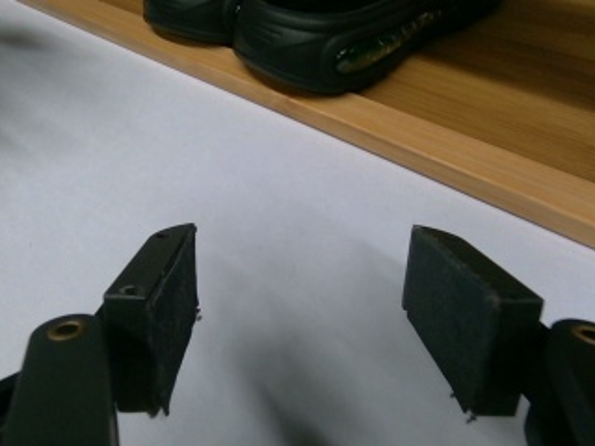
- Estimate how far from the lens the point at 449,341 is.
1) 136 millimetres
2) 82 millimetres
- 2) 82 millimetres
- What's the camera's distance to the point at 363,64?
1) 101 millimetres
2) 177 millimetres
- 2) 177 millimetres
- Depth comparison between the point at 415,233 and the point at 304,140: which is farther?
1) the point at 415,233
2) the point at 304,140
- 2) the point at 304,140
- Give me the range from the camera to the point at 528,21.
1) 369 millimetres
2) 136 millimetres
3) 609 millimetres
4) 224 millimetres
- 4) 224 millimetres
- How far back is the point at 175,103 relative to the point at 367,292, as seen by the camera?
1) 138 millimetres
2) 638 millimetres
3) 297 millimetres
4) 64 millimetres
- 4) 64 millimetres
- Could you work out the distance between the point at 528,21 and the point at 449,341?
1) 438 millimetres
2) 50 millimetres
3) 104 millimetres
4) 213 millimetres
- 4) 213 millimetres
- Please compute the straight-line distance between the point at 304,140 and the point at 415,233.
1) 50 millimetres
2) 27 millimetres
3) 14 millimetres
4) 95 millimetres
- 4) 95 millimetres
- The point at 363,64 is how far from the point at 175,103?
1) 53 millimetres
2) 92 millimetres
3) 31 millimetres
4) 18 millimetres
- 2) 92 millimetres
